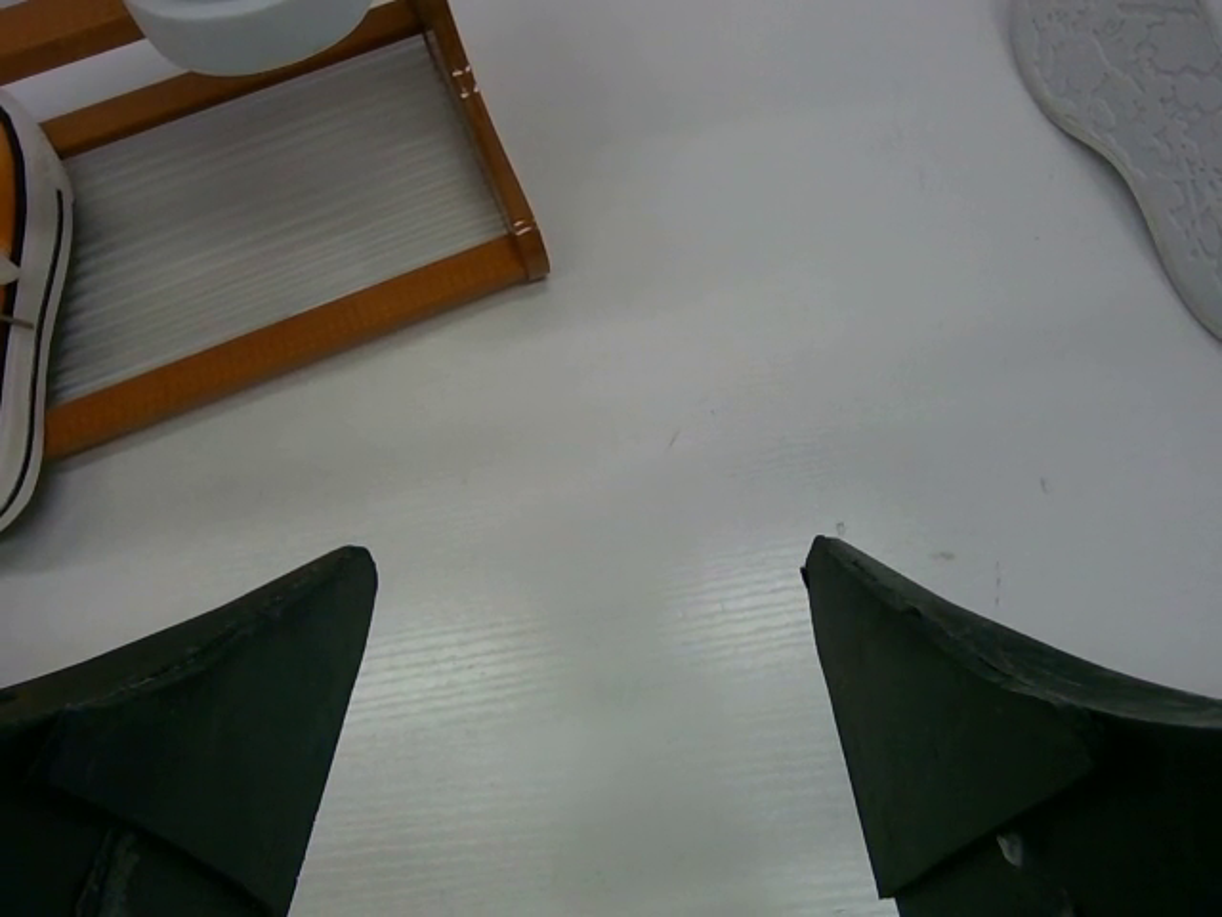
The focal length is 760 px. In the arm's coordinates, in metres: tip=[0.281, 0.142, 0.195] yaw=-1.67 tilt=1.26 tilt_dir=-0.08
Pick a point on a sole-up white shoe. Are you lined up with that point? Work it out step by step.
Sole-up white shoe: pixel (1127, 75)
Where the gripper would land if lowered vertically: (634, 671)
Offset right in the image ≈ 0.233 m
Offset up in the image ≈ 0.253 m
Image right, in the arm's axes = (cos(yaw), sin(yaw)) = (cos(-1.67), sin(-1.67)) = (-0.099, -0.995)
Image up, in the arm's axes = (-sin(yaw), cos(yaw)) = (0.995, -0.099)
Move = offset right × image right + offset up × image up = 0.233 × (-0.099, -0.995) + 0.253 × (0.995, -0.099) = (0.229, -0.257) m
Goal = tip + move = (0.281, 0.142) + (0.229, -0.257) = (0.510, -0.115) m
Distance to move = √(0.229² + (-0.257)²) = 0.344 m
Lined up (within 0.02 m)? 0.344 ≥ 0.02, so no
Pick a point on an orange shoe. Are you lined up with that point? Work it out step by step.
Orange shoe: pixel (35, 191)
Where the gripper would land if lowered vertically: (634, 671)
Offset right in the image ≈ -0.271 m
Offset up in the image ≈ 0.210 m
Image right, in the arm's axes = (cos(yaw), sin(yaw)) = (cos(-1.67), sin(-1.67)) = (-0.099, -0.995)
Image up, in the arm's axes = (-sin(yaw), cos(yaw)) = (0.995, -0.099)
Move = offset right × image right + offset up × image up = -0.271 × (-0.099, -0.995) + 0.210 × (0.995, -0.099) = (0.236, 0.249) m
Goal = tip + move = (0.281, 0.142) + (0.236, 0.249) = (0.517, 0.391) m
Distance to move = √(0.236² + 0.249²) = 0.343 m
Lined up (within 0.02 m)? 0.343 ≥ 0.02, so no
